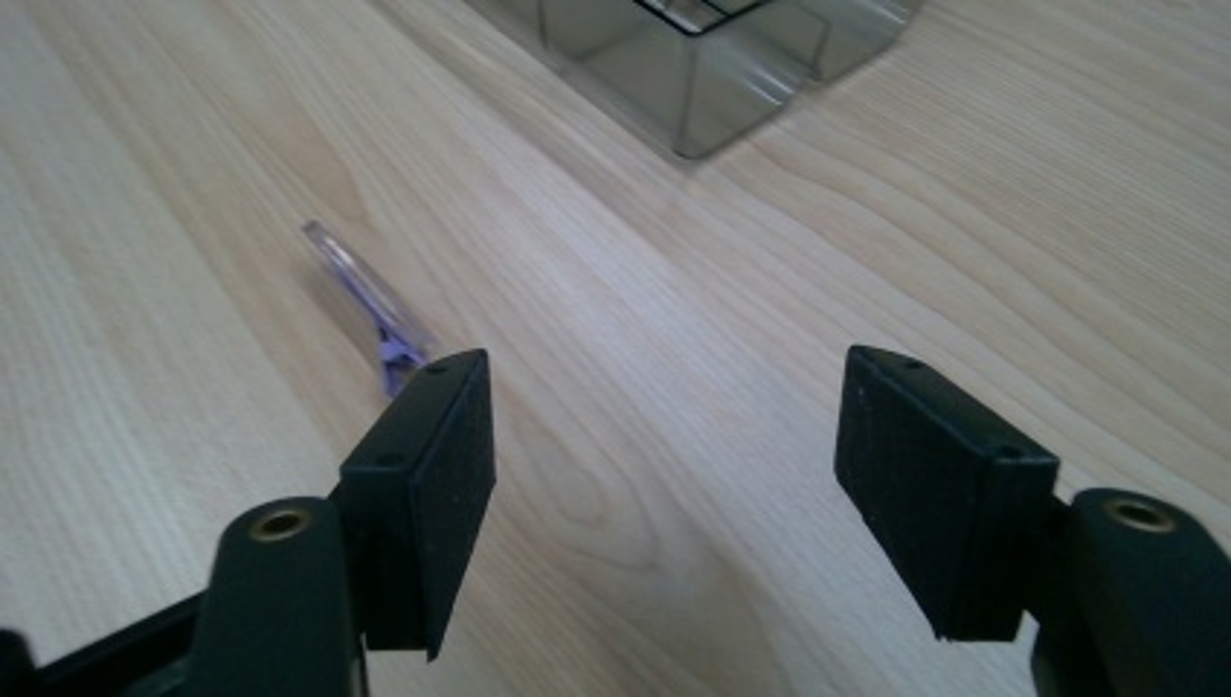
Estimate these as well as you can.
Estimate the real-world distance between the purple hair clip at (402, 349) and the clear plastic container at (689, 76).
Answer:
approx. 10 centimeters
